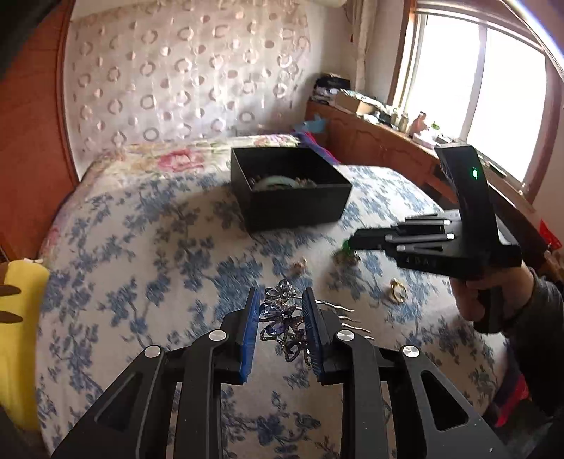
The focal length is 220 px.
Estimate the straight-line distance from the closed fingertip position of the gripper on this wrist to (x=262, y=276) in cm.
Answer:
7.6

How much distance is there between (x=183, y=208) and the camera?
0.870ft

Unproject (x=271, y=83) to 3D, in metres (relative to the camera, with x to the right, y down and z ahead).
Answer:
(-0.094, -1.510, 1.697)

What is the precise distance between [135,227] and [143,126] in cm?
193.4

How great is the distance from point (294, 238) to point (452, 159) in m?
0.184

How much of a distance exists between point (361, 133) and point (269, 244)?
1678 mm

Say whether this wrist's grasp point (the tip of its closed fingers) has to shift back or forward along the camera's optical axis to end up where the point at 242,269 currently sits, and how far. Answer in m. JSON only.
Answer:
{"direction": "forward", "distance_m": 0.078}

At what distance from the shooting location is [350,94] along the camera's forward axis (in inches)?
59.35

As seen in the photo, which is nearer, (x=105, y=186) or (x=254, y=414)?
(x=254, y=414)

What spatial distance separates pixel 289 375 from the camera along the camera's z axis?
0.140m

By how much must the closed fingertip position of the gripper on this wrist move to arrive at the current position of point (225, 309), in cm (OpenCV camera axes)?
(-4.8, 2.4, 4.4)

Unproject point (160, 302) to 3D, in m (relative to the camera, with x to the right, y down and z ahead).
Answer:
(-0.108, 0.055, 0.166)

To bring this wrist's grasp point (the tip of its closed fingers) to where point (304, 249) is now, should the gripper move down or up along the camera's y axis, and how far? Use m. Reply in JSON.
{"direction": "up", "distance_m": 0.025}

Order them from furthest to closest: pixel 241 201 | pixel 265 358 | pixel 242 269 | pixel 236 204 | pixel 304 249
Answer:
pixel 236 204
pixel 241 201
pixel 304 249
pixel 242 269
pixel 265 358

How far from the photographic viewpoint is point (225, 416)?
0.110 m

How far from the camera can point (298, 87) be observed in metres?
1.814

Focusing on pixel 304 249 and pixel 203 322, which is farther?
pixel 304 249

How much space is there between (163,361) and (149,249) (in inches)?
7.11

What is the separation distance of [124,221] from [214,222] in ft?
0.424

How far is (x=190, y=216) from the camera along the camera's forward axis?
254 millimetres

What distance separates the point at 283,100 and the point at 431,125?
1.411 meters

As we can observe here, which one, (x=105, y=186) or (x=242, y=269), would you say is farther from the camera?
(x=105, y=186)

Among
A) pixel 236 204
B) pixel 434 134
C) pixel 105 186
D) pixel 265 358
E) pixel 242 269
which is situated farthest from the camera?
pixel 434 134

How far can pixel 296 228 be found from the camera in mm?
263

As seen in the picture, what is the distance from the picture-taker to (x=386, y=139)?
1.320 metres

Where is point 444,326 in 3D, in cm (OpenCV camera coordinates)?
(18.2, 9.6, 17.8)

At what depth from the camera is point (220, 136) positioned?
1.914 metres
